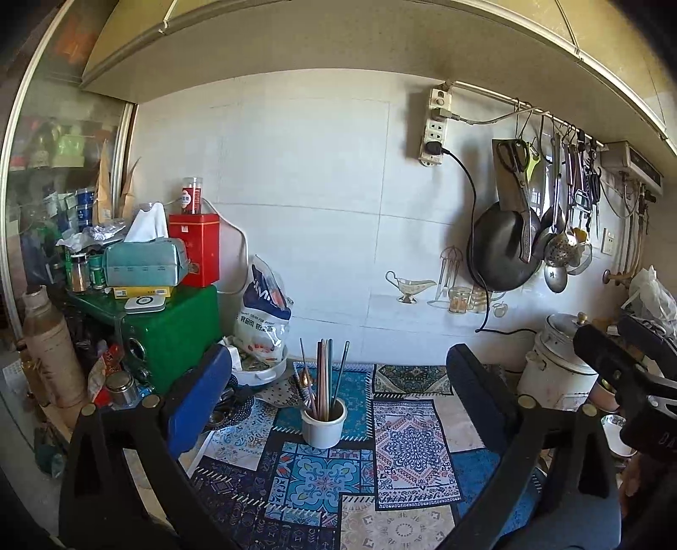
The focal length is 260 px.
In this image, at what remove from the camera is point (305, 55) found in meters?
0.46

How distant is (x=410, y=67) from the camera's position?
1.533 feet

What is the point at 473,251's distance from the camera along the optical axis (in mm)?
558

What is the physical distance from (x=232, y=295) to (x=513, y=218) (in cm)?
76.6

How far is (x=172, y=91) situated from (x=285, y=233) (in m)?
0.65

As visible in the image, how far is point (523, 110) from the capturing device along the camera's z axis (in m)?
0.40

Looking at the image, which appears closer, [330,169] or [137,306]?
[137,306]

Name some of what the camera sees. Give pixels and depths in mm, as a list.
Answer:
- patterned mat [406, 457]: 444 mm
- food bag [262, 313]: 589 mm
- pan [504, 254]: 525 mm
- white cup [324, 427]: 435 mm
- green box [169, 334]: 458 mm

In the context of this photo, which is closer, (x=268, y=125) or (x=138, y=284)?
(x=138, y=284)

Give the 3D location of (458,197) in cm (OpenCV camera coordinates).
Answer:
(29.6, -18.8, 58.1)

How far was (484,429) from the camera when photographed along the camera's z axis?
7.1 centimetres

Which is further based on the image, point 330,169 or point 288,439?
point 330,169

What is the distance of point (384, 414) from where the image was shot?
57.8cm

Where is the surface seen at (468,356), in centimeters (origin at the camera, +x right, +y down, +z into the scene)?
(5.4, 3.5, 9.6)

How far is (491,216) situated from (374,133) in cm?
34.1

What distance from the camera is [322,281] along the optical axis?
26.44 inches

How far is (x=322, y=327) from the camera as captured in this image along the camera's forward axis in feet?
2.31

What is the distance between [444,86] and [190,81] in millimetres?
714
